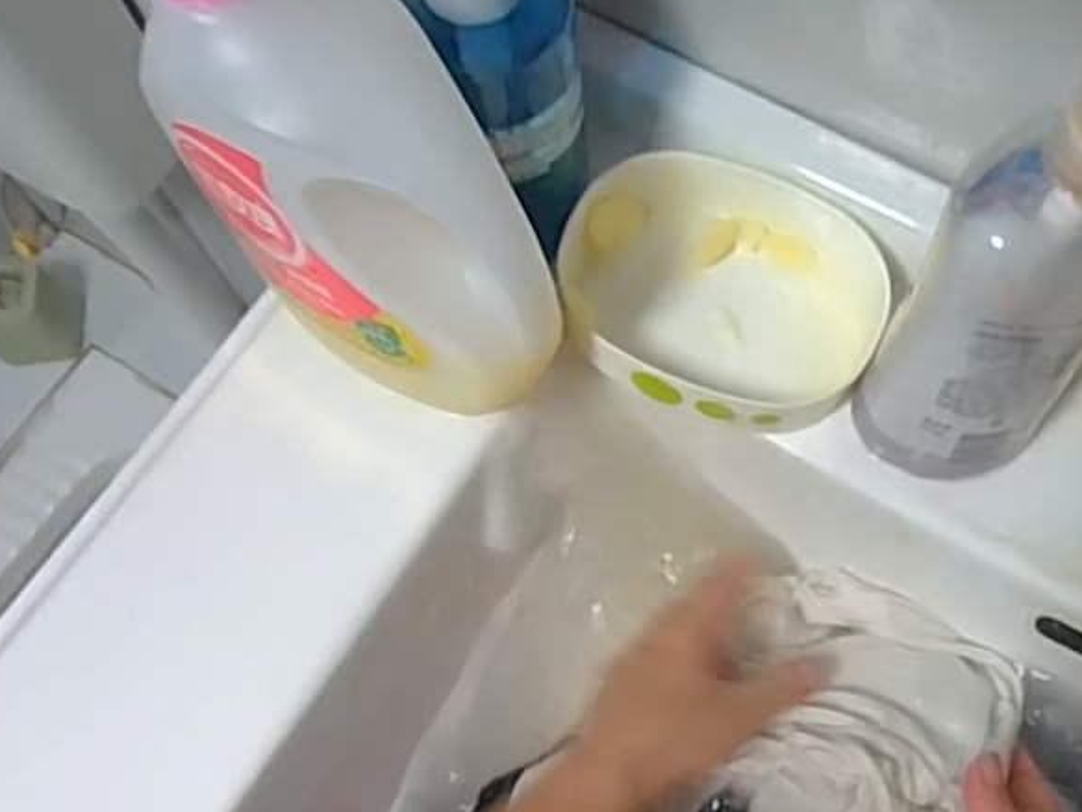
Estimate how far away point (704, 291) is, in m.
0.438
